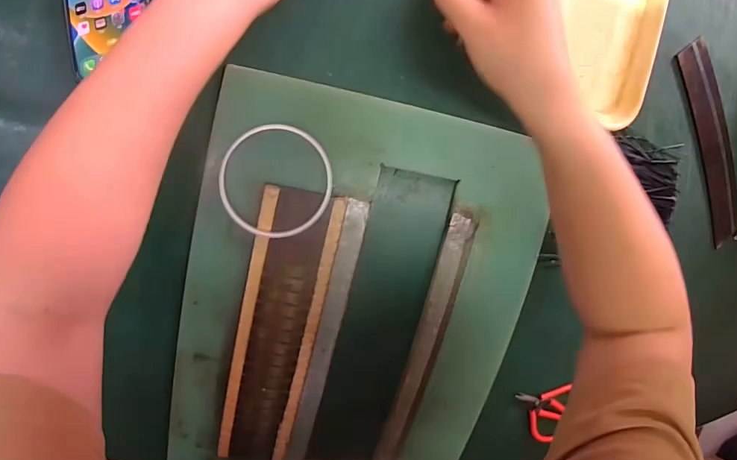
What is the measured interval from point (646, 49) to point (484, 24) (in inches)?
10.71

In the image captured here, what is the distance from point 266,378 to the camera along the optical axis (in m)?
0.374

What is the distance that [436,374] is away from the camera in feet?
1.370

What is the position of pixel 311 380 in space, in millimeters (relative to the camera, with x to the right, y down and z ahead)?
(-47, 133, 387)

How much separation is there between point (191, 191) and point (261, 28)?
13.4 centimetres

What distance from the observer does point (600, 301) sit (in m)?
0.289

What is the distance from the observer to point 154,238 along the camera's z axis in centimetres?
32.8

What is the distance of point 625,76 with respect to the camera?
385 millimetres

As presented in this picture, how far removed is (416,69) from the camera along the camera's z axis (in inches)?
13.53

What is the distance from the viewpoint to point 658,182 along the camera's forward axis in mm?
418

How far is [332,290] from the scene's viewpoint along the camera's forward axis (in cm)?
36.9

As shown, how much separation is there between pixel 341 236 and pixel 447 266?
0.097 metres

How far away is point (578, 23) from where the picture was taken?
35.9 centimetres

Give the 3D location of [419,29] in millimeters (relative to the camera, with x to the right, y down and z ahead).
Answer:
(43, -157, 338)

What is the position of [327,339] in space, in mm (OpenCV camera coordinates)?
(-33, 94, 381)
